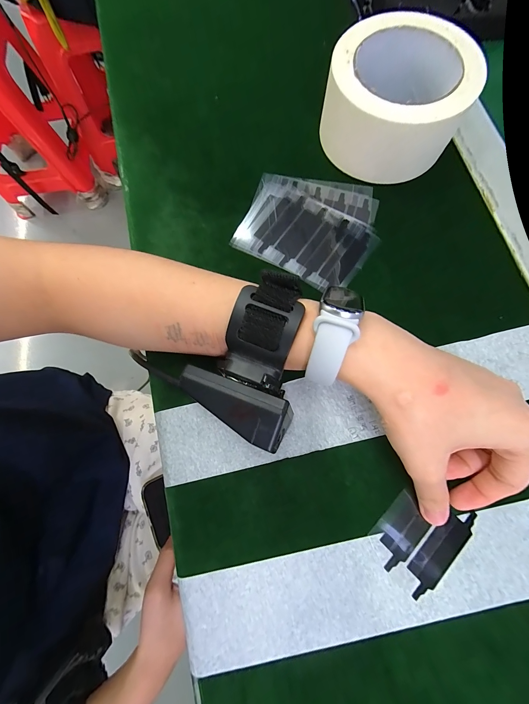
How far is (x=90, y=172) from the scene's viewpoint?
1.042 meters

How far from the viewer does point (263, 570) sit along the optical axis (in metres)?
0.171

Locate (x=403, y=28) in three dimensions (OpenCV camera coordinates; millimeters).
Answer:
(111, -258, 218)

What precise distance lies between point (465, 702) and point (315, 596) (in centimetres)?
9.9

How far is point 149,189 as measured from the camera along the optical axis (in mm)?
255

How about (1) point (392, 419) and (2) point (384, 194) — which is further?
(2) point (384, 194)

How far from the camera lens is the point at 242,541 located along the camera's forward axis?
17.8cm

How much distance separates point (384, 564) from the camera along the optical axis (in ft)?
0.561

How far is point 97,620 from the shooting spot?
273 millimetres

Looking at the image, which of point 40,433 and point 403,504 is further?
point 40,433

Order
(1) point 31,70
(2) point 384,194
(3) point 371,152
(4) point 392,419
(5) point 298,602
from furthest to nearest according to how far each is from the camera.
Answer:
(1) point 31,70 > (2) point 384,194 > (3) point 371,152 > (5) point 298,602 > (4) point 392,419

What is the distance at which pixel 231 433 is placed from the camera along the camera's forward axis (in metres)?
0.193

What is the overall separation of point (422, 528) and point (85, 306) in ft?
0.833

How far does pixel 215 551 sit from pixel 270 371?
125mm

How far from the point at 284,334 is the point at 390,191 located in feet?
0.642

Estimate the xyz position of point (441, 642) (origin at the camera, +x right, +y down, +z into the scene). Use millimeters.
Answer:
(105, 173, 162)

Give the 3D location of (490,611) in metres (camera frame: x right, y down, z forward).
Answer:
(0.136, 0.156, 0.165)

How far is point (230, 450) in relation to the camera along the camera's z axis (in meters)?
0.190

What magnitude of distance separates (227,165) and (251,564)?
343 mm

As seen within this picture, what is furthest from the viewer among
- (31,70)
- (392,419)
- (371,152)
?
(31,70)

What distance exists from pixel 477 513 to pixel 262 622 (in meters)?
0.153

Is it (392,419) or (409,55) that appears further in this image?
(409,55)

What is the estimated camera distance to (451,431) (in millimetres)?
138
